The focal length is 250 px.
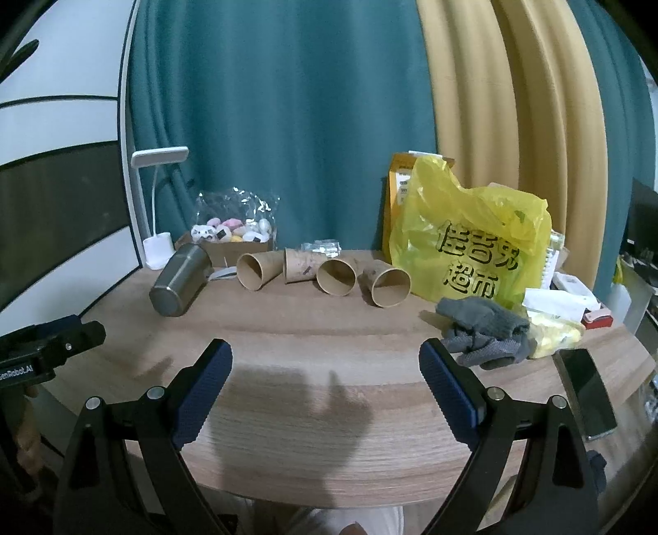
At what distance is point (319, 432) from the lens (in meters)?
0.218

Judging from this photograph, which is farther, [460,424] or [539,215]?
[539,215]

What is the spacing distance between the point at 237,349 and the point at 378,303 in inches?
9.28

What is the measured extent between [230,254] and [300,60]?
0.505 m

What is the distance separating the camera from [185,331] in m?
0.359

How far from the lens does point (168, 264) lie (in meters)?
0.412

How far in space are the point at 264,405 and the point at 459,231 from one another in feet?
1.346

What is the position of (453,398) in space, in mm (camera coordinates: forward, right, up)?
(73, 45, -45)

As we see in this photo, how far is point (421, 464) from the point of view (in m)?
0.174

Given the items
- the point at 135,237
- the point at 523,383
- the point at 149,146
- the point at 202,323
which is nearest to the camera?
the point at 523,383

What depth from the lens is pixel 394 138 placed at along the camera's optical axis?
52.9cm

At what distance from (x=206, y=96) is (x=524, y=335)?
800 mm

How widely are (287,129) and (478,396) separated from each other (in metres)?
0.634

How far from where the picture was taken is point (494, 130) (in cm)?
46.9

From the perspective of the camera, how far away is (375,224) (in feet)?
2.042

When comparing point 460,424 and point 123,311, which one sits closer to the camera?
point 460,424

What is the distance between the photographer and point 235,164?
56.8 centimetres

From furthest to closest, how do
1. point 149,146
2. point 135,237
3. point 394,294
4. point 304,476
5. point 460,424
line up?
point 135,237
point 149,146
point 394,294
point 304,476
point 460,424

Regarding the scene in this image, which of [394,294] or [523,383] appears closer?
[523,383]

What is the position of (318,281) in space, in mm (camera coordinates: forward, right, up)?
(465, -14, -22)

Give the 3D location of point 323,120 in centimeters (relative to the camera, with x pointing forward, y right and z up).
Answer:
(52.4, -0.5, 35.2)

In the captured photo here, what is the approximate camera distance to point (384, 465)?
17.9 cm

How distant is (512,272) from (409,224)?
20.8cm
